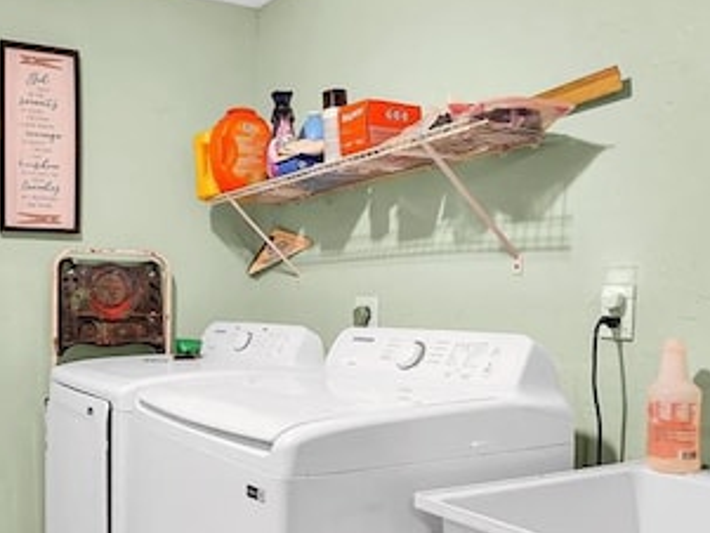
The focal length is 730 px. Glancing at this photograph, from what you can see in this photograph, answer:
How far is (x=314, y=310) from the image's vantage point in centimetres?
256

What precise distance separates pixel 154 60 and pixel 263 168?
64 centimetres

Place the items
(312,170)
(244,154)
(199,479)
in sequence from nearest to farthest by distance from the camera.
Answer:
(199,479) < (312,170) < (244,154)

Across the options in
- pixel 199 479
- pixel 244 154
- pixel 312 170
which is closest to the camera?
pixel 199 479

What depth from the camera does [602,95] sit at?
1.70 metres

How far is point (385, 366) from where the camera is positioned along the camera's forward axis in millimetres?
1784

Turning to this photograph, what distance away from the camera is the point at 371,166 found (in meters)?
2.04

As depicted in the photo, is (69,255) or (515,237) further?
(69,255)

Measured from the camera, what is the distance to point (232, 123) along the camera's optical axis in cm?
248

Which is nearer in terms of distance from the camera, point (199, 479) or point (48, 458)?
point (199, 479)

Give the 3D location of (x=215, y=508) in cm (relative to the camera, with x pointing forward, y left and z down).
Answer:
(128, 25, 44)

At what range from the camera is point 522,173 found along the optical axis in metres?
1.89

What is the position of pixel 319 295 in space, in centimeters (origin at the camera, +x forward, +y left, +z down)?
(254, 13, 10)

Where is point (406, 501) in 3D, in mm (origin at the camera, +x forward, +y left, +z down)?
(1275, -84, 407)

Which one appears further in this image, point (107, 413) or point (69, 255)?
point (69, 255)

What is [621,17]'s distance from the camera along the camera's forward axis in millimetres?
1711

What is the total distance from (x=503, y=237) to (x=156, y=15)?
164 centimetres

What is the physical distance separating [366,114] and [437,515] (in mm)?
1083

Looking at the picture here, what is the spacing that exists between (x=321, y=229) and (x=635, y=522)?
4.67 ft

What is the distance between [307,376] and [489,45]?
959mm

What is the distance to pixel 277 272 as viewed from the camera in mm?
2763

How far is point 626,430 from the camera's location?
5.40 feet

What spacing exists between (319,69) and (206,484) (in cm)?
169
